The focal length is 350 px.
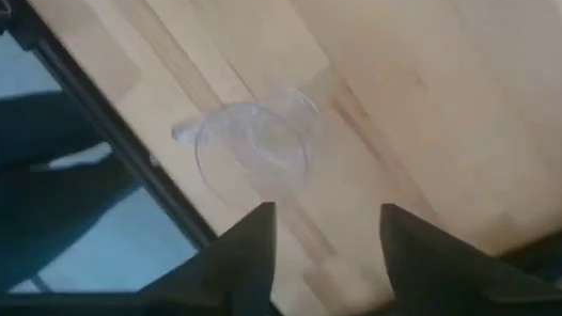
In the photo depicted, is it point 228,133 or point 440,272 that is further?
point 228,133

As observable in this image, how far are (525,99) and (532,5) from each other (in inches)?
2.52

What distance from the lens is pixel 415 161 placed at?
278mm

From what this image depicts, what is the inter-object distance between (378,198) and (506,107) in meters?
0.121

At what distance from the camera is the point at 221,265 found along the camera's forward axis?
0.214 ft

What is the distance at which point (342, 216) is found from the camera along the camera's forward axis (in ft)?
1.023

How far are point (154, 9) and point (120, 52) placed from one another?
0.053 m

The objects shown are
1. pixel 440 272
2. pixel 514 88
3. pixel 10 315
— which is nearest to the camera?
pixel 10 315

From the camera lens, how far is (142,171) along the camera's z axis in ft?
1.160

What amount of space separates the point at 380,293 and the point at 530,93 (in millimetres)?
215

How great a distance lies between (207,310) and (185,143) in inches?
12.00

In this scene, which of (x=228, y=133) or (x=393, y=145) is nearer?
(x=393, y=145)

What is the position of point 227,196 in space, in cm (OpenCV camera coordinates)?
(-5.1, 3.8, 33.9)

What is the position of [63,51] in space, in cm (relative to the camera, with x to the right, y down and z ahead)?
(-19.9, -9.8, 33.1)

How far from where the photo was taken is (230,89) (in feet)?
0.988

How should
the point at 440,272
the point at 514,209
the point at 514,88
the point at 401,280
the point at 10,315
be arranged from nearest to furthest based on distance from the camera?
the point at 10,315
the point at 440,272
the point at 401,280
the point at 514,88
the point at 514,209

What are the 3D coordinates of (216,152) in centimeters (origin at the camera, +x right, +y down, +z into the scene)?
(-5.9, -0.5, 32.6)

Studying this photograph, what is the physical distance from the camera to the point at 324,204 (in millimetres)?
313

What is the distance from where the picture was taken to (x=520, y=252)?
0.890 feet

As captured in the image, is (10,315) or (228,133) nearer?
(10,315)

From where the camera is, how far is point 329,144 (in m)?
0.293

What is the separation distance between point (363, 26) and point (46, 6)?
281 mm

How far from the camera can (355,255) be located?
32.2 centimetres
